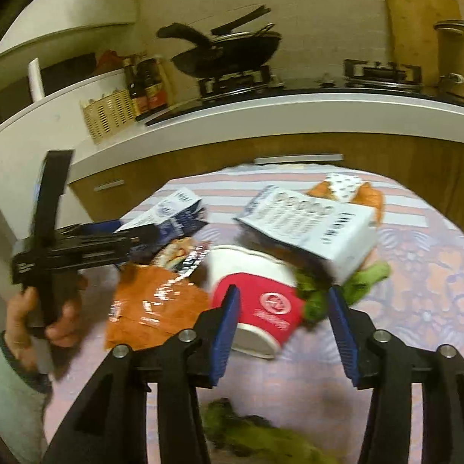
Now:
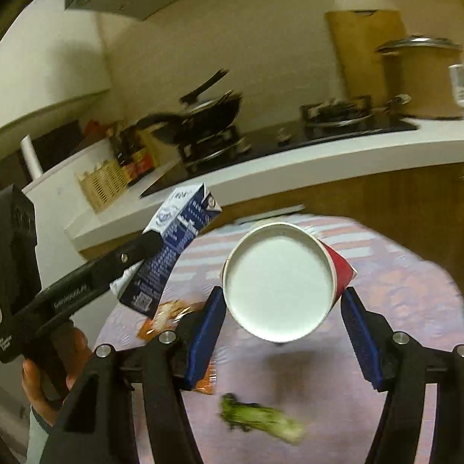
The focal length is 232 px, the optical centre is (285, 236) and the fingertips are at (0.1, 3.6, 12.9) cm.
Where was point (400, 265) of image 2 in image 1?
[460, 246]
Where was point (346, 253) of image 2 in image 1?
[397, 217]
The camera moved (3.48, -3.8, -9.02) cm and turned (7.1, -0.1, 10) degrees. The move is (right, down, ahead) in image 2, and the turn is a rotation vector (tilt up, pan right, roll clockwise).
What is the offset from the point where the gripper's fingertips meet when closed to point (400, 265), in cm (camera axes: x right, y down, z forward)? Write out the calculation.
Same point in image 1: (460, 246)
Lens distortion: too large to triangulate
Estimated depth ≈ 29.5 cm
Right of the camera ≈ 16.1 cm
Down from the camera ≈ 4.0 cm
Offset = (right, down, depth) - fingertips = (16.1, 4.0, 29.5) - (0.1, 3.6, 12.9) = (16.0, 0.4, 16.6) cm
Between the fingers? no
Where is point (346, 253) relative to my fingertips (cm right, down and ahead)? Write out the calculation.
Same point in image 1: (397, 217)
Lens distortion: too large to triangulate
Estimated depth ≈ 33.6 cm
Right of the camera ≈ 9.1 cm
Down from the camera ≈ 2.4 cm
Offset = (right, down, depth) - fingertips = (9.1, 2.4, 33.6) - (0.1, 3.6, 12.9) = (9.0, -1.2, 20.7) cm
Between the fingers? no
